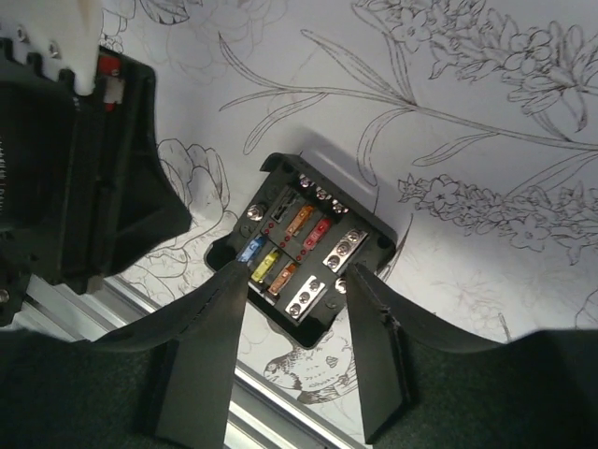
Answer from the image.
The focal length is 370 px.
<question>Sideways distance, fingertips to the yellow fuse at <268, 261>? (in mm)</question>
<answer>14 mm left</answer>
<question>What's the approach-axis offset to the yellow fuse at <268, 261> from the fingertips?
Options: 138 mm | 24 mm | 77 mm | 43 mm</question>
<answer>43 mm</answer>
